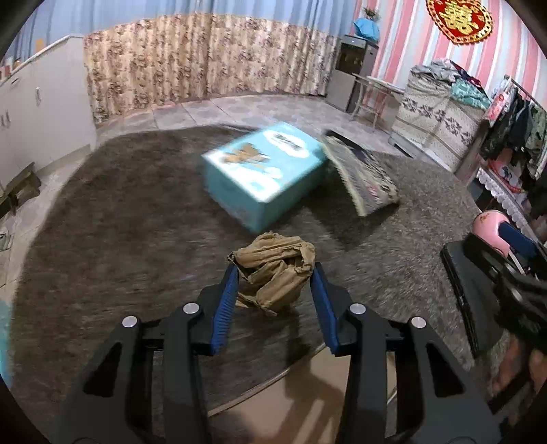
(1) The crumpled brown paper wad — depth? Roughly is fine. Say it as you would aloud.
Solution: eleven centimetres
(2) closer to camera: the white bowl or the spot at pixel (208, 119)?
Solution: not found
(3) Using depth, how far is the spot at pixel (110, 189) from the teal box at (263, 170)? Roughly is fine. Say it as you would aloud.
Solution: seventeen centimetres
